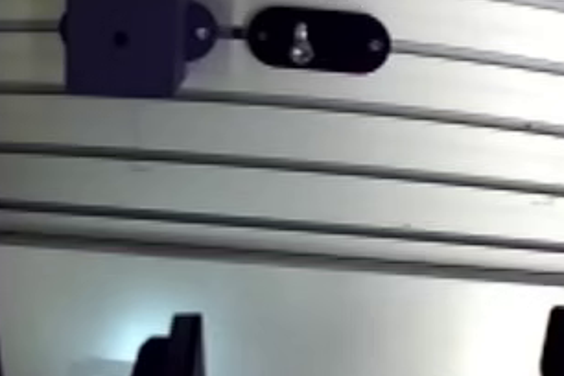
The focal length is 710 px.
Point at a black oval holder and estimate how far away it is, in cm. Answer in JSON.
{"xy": [317, 39], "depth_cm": 49.6}
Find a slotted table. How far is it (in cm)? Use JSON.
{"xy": [434, 170], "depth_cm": 54.2}
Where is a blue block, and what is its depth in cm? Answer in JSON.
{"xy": [124, 37], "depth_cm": 44.5}
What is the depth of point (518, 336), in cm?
58.4
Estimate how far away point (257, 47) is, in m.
0.502
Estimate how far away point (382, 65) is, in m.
0.502
